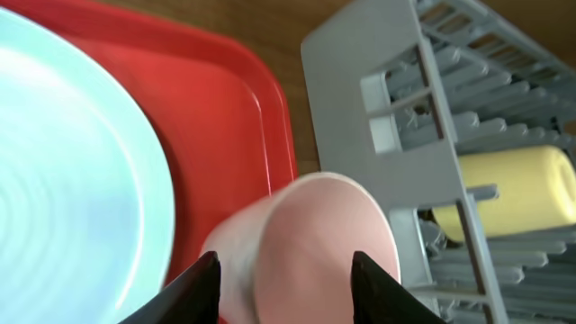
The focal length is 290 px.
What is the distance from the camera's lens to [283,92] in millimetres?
235

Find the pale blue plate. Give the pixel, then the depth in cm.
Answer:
[73,180], 13.7 cm

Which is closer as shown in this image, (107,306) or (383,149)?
(107,306)

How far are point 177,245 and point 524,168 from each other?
23.2 centimetres

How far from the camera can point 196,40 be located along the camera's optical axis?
185 mm

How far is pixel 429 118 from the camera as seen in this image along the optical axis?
0.177m

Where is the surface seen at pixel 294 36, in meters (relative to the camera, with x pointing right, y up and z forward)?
(0.005, 0.112, 0.258)

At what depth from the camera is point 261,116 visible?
0.212 meters

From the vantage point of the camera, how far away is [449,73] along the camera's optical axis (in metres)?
0.264

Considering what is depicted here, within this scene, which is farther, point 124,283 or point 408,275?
point 408,275

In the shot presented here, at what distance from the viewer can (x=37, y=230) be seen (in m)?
0.126

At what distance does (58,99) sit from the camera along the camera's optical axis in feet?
0.463

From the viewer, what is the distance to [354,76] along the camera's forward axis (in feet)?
0.684

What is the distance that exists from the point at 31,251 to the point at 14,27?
100 millimetres

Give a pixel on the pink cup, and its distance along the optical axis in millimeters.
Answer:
[314, 238], 146 millimeters

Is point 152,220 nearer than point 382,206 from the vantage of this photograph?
Yes

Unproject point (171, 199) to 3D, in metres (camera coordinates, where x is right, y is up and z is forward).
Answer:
(-0.058, -0.018, 0.143)

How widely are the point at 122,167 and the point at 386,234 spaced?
0.135m

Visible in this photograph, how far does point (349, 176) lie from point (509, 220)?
120mm
